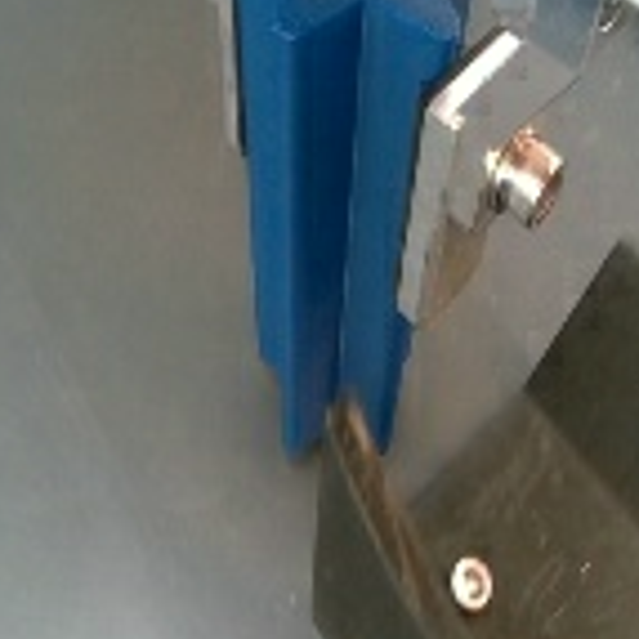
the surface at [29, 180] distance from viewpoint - 238 mm
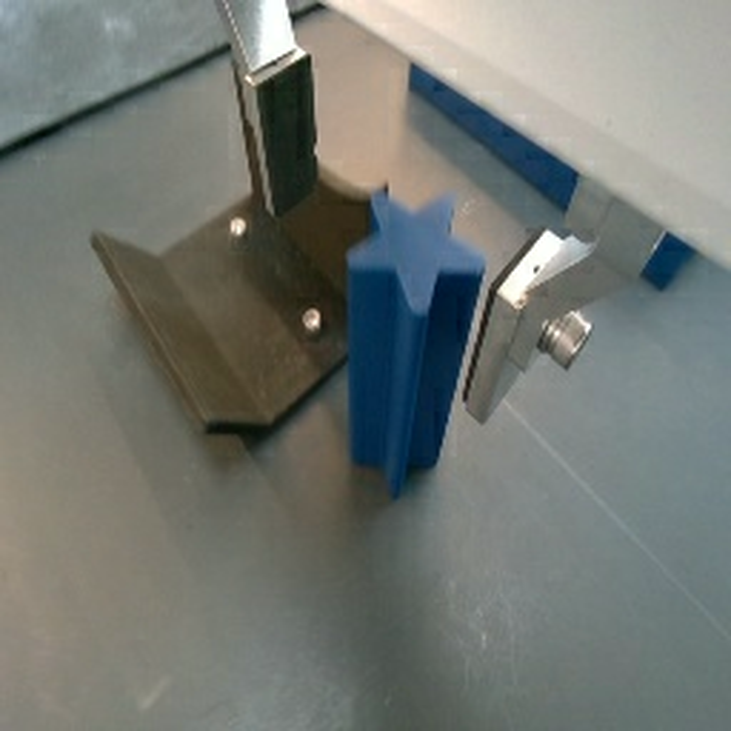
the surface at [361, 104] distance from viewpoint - 360 mm
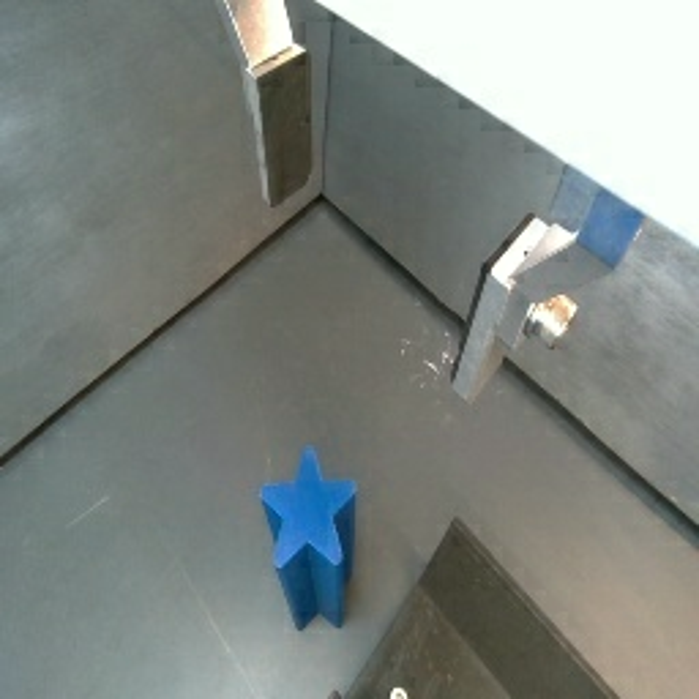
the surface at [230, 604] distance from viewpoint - 264 mm
